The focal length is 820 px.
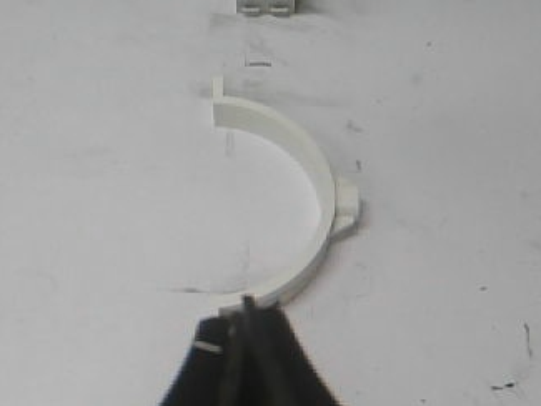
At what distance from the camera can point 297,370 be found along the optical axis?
0.313 ft

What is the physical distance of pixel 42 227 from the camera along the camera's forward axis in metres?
0.400

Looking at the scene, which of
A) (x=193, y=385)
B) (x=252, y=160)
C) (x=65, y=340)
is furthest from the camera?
(x=252, y=160)

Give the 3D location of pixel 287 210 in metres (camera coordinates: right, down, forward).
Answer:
(0.008, 0.004, 0.410)

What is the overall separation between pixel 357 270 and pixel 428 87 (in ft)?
0.403

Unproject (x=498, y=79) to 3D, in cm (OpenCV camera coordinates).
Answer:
(12.6, -6.9, 45.9)

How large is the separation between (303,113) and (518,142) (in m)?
0.113

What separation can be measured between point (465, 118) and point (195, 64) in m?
0.151

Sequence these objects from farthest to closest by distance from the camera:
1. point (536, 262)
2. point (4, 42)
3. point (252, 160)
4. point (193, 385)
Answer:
point (4, 42) → point (252, 160) → point (536, 262) → point (193, 385)

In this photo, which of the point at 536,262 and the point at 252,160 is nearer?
the point at 536,262

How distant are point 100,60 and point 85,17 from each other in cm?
3.7

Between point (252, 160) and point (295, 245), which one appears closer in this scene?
point (295, 245)

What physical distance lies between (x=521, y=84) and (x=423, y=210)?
0.341 ft

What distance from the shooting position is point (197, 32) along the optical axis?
1.549 ft

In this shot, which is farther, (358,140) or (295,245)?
(358,140)

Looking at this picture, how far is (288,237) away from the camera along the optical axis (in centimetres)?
40.2

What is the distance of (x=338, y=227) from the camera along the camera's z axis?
396 millimetres

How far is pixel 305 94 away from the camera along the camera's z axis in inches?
17.72

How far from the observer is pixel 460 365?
369mm

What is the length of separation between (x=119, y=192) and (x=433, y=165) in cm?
16.2

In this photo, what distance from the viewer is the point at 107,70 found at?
45.5 cm

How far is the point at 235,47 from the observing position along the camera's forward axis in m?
0.467

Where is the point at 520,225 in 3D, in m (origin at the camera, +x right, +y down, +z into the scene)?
(0.121, 0.011, 0.408)
